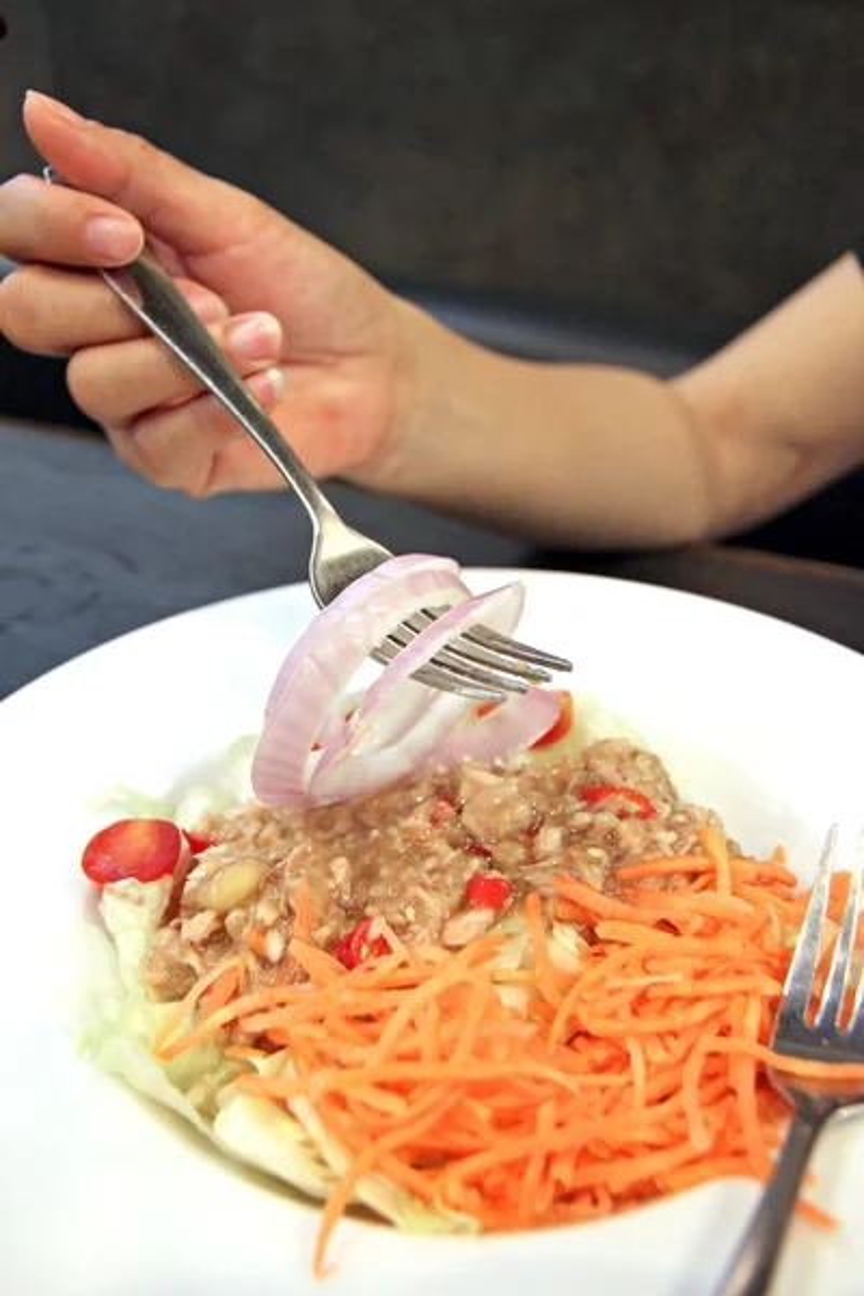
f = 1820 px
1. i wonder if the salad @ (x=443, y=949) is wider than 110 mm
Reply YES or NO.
YES
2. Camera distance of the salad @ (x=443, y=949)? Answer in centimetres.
36.1 cm
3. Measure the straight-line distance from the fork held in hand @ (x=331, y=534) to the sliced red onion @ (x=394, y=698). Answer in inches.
1.8 in
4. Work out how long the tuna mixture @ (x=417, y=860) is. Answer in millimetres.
119 mm
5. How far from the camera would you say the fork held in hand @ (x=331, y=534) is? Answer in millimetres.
412 mm
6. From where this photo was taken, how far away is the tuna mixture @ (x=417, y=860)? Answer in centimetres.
38.0 cm
